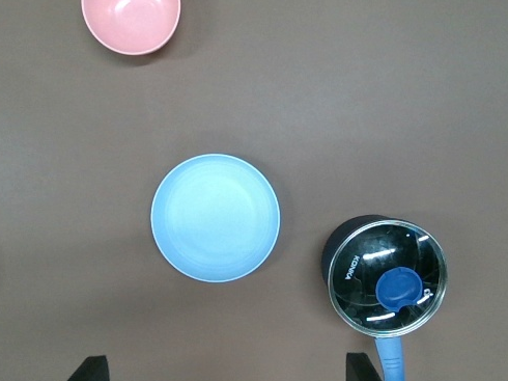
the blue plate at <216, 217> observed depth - 647 mm.
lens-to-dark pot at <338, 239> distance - 600 mm.
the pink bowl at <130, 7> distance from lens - 589 mm.
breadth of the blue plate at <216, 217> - 202 mm.
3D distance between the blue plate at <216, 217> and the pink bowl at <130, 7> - 338 mm.
